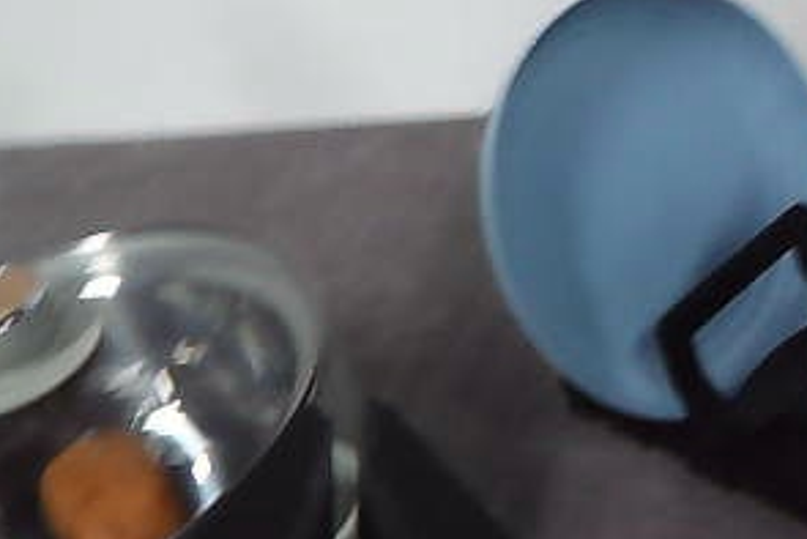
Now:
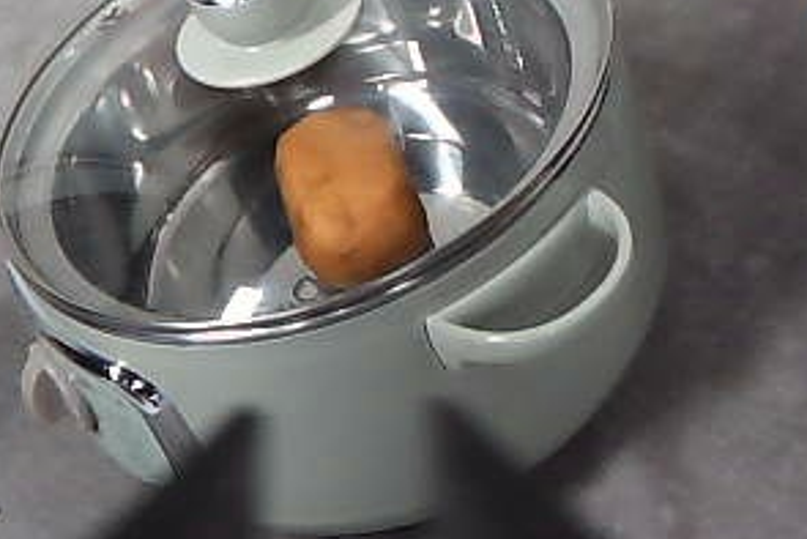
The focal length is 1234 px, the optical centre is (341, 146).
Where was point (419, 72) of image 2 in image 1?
[171, 397]
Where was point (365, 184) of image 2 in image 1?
[130, 494]
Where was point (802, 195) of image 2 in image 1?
[518, 448]
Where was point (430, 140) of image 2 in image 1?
[189, 463]
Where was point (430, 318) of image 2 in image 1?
out of view
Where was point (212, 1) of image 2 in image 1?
out of view
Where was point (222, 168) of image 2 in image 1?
out of view
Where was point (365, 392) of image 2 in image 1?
out of view
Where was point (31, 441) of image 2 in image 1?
out of view
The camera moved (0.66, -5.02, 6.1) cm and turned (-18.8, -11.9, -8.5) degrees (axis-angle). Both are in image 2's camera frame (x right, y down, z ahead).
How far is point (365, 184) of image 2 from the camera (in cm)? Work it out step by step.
Same point in image 1: (130, 494)
Lens distortion: small
With the camera's turn undone = (130, 494) rotated by (18.8, 11.9, 8.5) degrees = (375, 64)
Shift in y = 64 − 184 = -120 px
Pixels from centre = 64 − 146 = -82 px
Depth = (focal length × move down − pixels from centre × move ahead) ÷ shift = (1234 × (-5.02) − (-82) × 6.1) ÷ (-120) = (-6194.68 − (-500.2)) ÷ (-120) = -5694.48 ÷ (-120) = 47.5 cm
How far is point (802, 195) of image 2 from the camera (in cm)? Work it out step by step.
Same point in image 1: (518, 448)
Lens distortion: small
With the camera's turn undone = (518, 448) rotated by (18.8, 11.9, 8.5) degrees = (765, 84)
Shift in y = 84 − 195 = -111 px
Pixels from centre = 84 − 146 = -62 px
Depth = (focal length × move down − pixels from centre × move ahead) ÷ shift = (1234 × (-5.02) − (-62) × 6.1) ÷ (-111) = (-6194.68 − (-378.2)) ÷ (-111) = -5816.48 ÷ (-111) = 52.4 cm
